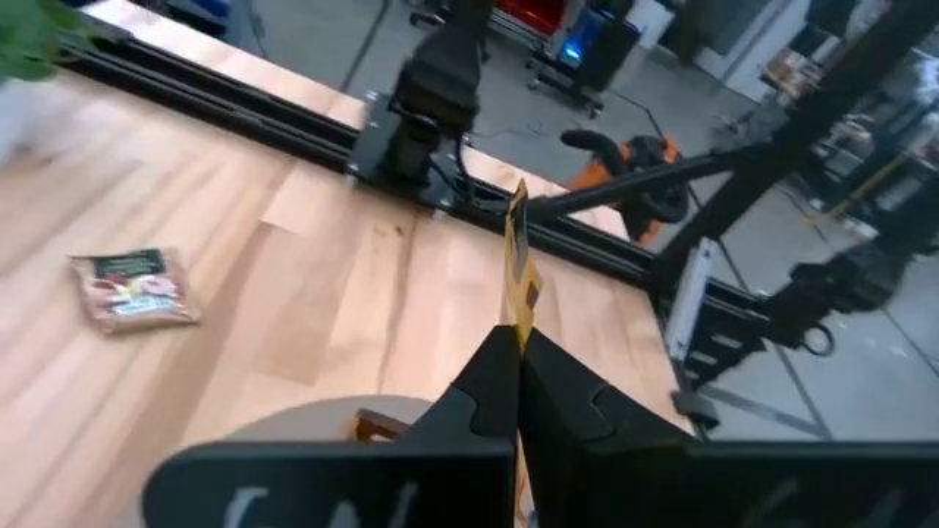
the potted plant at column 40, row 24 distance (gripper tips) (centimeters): 40.3
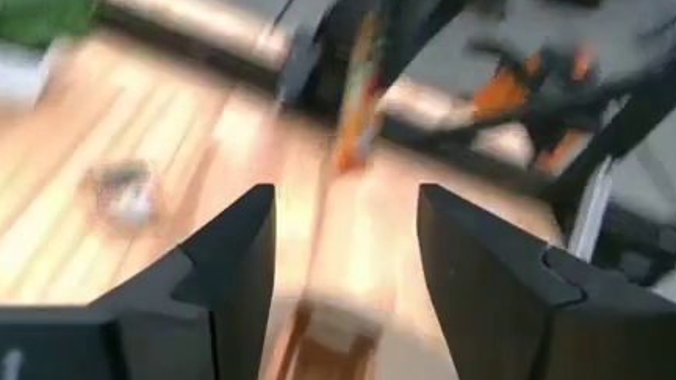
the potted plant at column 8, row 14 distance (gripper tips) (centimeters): 43.6
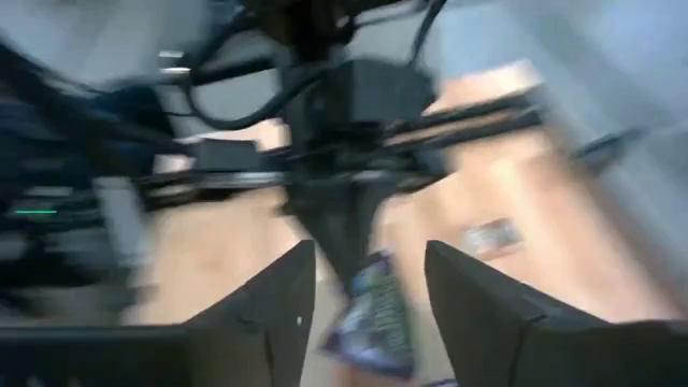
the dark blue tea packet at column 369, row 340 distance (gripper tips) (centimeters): 9.2
